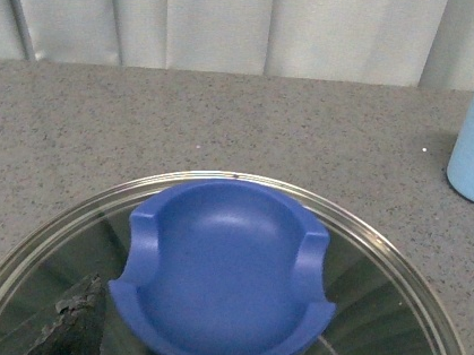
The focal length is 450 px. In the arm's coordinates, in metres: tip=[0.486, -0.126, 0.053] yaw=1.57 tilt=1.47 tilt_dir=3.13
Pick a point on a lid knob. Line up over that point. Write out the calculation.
Lid knob: at (221, 277)
Spot straight below the gripper: (286, 326)
Error right in the image ≈ -0.016 m
Error up in the image ≈ 0.016 m
Image right, in the arm's axes = (cos(yaw), sin(yaw)) = (cos(1.57), sin(1.57)) = (0.001, 1.000)
Image up, in the arm's axes = (-sin(yaw), cos(yaw)) = (-1.000, 0.001)
Move = error right · image right + error up · image up = -0.016 · (0.001, 1.000) + 0.016 · (-1.000, 0.001) = (-0.016, -0.016) m
New position = tip + move = (0.486, -0.126) + (-0.016, -0.016) = (0.470, -0.142) m
Distance to move = √((-0.016)² + (-0.016)²) = 0.023 m
Lined up to begin with (within 0.02 m)? 0.023 ≥ 0.02, so no
